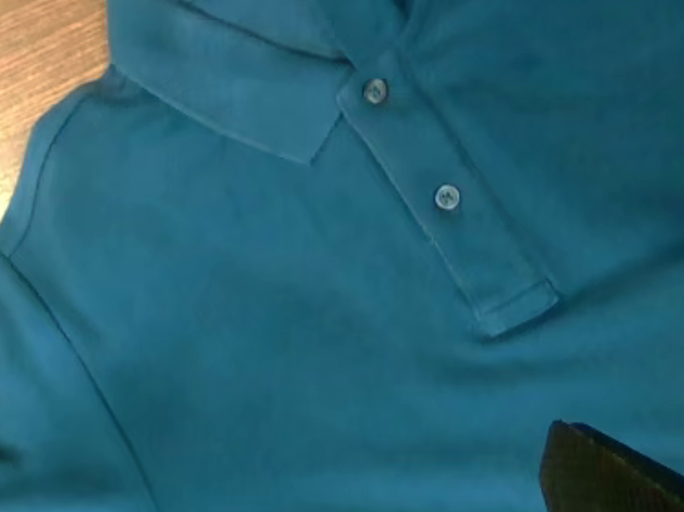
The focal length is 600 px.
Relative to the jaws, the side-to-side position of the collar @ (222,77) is 26 millimetres to the left.
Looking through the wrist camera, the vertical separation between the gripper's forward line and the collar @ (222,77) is 17 millimetres up.
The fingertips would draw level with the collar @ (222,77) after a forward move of 233 millimetres.
